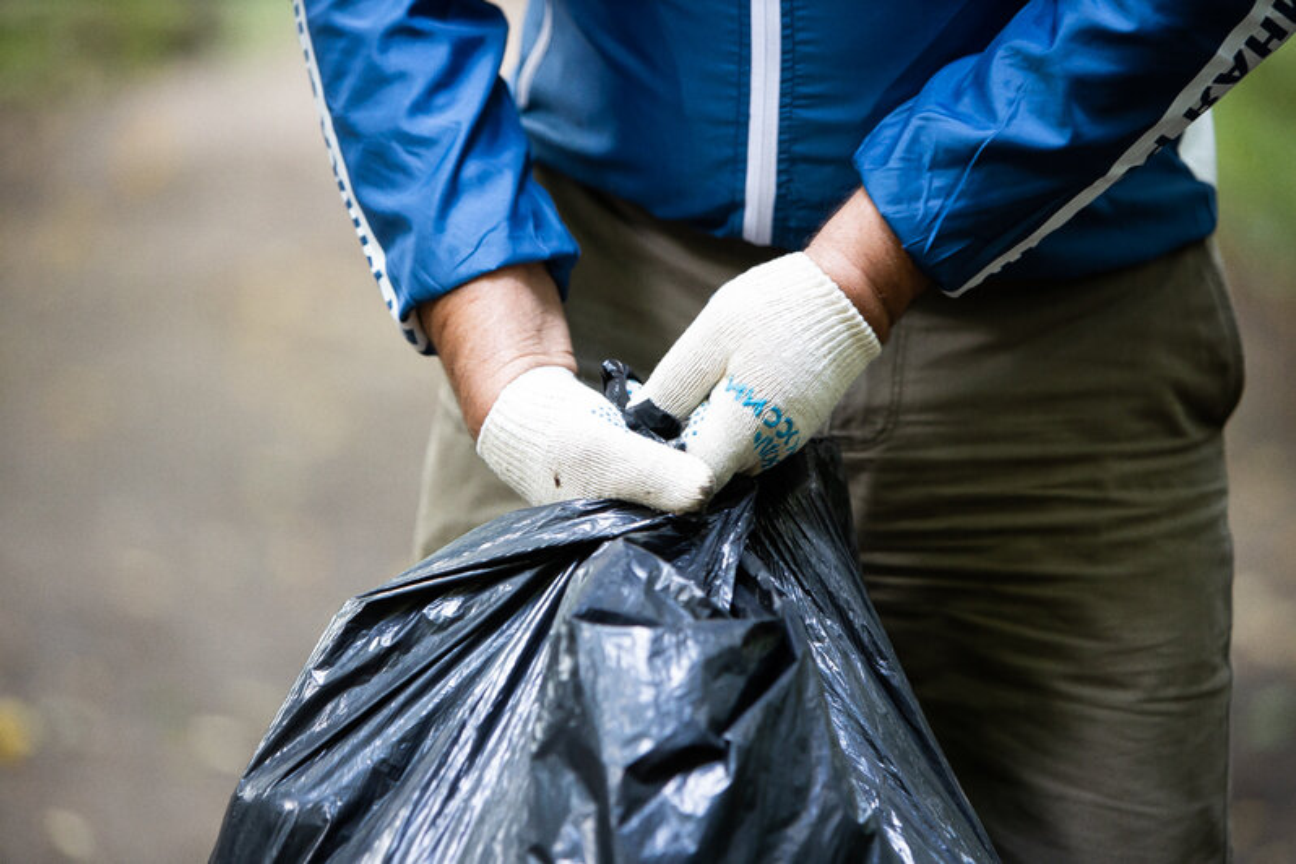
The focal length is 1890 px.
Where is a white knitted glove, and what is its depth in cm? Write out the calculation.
Position in the image: (764, 366)
Endpoints: (686, 447), (838, 288)
Size in pixels = sqrt((838 - 686)^2 + (447 - 288)^2) = 220 px
Real size: about 12.5 cm
Depth = focal length * real size / size in pixels = 1890 * 12.5 / 220 = 107.4 cm
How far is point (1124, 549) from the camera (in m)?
1.262
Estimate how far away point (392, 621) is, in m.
1.055
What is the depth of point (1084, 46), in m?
1.041
